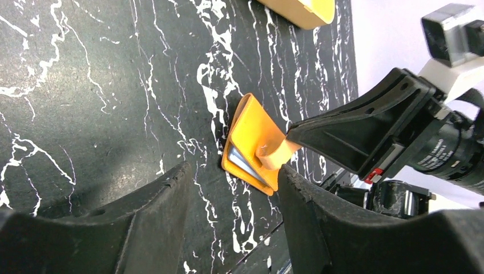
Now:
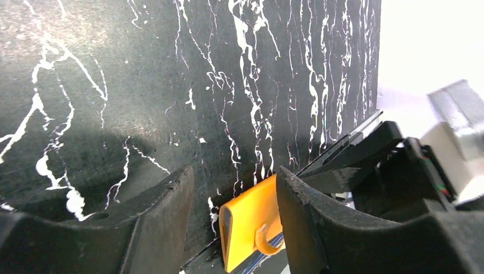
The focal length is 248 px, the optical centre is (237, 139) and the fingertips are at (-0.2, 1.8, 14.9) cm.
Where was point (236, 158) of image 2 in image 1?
[212, 218]
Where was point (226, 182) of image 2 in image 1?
[203, 243]
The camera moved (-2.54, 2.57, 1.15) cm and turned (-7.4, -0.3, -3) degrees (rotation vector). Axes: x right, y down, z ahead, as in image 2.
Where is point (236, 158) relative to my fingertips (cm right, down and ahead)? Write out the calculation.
In image 1: (212, 218)
Lens distortion: small
With the camera's turn undone = (212, 218) rotated by (7.4, 0.3, 3) degrees = (211, 183)
Parallax in x = 211 − 236 = -25 px
Pixels from centre = 211 − 237 = -26 px
Depth = (focal length × move right − pixels from centre × move ahead) ÷ parallax = (248 × (-2.54) − (-26) × 1.15) ÷ (-25) = (-629.92 − (-29.9)) ÷ (-25) = -600.02 ÷ (-25) = 24.0 cm
Right of the camera = (x − centre x) × depth ÷ focal length = (236 − 237) × 24.0 ÷ 248 = -0.1 cm
Down from the camera = (y − centre y) × depth ÷ focal length = (158 − 139) × 24.0 ÷ 248 = 1.8 cm
From the fingertips = (right, down, depth) − fingertips = (-0.1, 1.8, 24.0) − (-0.2, 1.8, 14.9) = (0.1, 0.0, 9.1) cm
Would the fingertips close on that exact spot? no
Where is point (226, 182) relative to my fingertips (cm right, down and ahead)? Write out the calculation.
In image 1: (203, 243)
Lens distortion: small
With the camera's turn undone = (203, 243) rotated by (7.4, 0.3, 3) degrees = (201, 205)
Parallax in x = 201 − 226 = -25 px
Pixels from centre = 201 − 237 = -36 px
Depth = (focal length × move right − pixels from centre × move ahead) ÷ parallax = (248 × (-2.54) − (-36) × 1.15) ÷ (-25) = (-629.92 − (-41.4)) ÷ (-25) = -588.52 ÷ (-25) = 23.5 cm
Right of the camera = (x − centre x) × depth ÷ focal length = (226 − 237) × 23.5 ÷ 248 = -1.0 cm
Down from the camera = (y − centre y) × depth ÷ focal length = (182 − 139) × 23.5 ÷ 248 = 4.1 cm
From the fingertips = (right, down, depth) − fingertips = (-1.0, 4.1, 23.5) − (-0.2, 1.8, 14.9) = (-0.8, 2.3, 8.6) cm
Would the fingertips close on that exact spot? no
